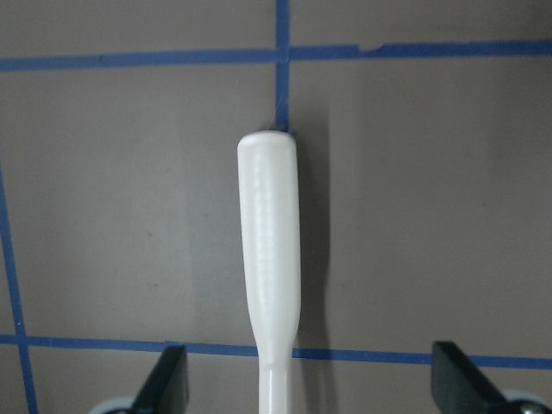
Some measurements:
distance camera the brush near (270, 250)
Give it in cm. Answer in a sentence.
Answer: The range from the camera to the brush near (270, 250) is 26.2 centimetres.
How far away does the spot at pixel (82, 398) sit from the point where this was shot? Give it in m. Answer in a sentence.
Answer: Measured from the camera, the spot at pixel (82, 398) is 0.371 metres away.
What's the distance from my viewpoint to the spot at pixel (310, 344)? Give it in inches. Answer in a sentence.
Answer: Along the camera's viewing axis, the spot at pixel (310, 344) is 13.2 inches out.
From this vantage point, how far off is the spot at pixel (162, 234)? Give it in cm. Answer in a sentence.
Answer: Relative to the camera, the spot at pixel (162, 234) sits at a depth of 32.7 centimetres.
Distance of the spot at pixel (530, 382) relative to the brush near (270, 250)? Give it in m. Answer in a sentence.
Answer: Measured point to point, the brush near (270, 250) and the spot at pixel (530, 382) are 0.249 metres apart.
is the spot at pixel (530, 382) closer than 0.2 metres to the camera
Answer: Nope.
